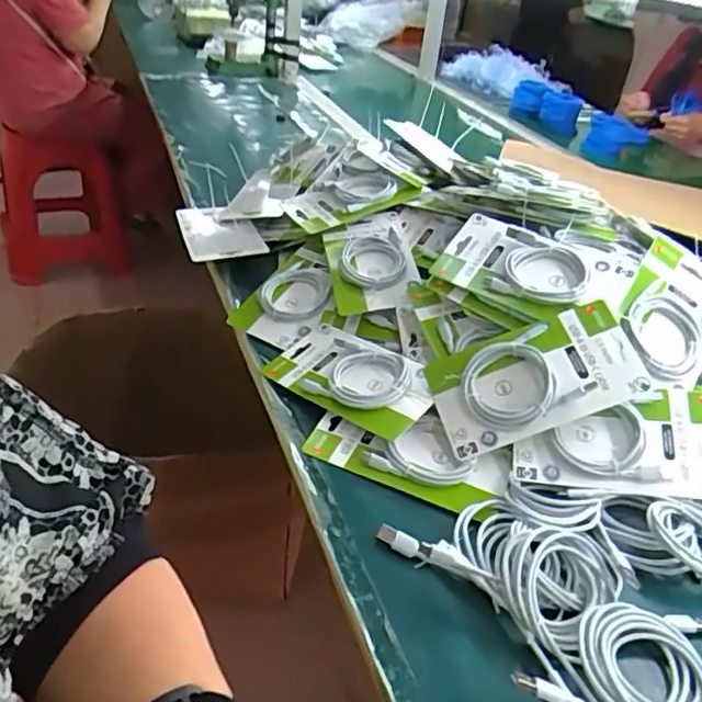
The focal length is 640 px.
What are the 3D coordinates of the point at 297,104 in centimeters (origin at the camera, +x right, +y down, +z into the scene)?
(-14.6, -67.6, 176.4)

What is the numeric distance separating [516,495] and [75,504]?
367 millimetres

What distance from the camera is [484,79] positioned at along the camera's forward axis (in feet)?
6.320

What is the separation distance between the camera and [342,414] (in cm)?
61.0

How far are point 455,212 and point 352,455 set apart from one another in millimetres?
353

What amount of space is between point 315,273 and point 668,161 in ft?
3.968

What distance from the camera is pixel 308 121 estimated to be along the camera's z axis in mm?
1633

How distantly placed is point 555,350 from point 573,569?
0.191 metres

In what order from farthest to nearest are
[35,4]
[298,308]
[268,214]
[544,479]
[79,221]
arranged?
[79,221]
[35,4]
[268,214]
[298,308]
[544,479]

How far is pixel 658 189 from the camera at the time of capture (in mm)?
1419

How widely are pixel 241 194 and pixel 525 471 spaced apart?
65.6cm

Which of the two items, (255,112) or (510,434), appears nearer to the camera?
(510,434)

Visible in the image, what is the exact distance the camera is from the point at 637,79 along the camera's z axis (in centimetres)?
248.1

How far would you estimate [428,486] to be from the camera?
1.816ft

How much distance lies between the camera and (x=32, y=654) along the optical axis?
290 millimetres

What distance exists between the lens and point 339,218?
2.656 feet

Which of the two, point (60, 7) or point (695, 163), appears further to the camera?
point (60, 7)

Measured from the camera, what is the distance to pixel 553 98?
1.609 metres

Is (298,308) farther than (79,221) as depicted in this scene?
No

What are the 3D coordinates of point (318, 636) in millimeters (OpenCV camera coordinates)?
(-61, 539, 1211)

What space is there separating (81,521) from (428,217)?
0.596 m

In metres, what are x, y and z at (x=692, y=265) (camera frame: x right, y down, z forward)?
(0.350, -0.087, 0.658)

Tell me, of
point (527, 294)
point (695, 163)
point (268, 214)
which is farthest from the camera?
point (695, 163)
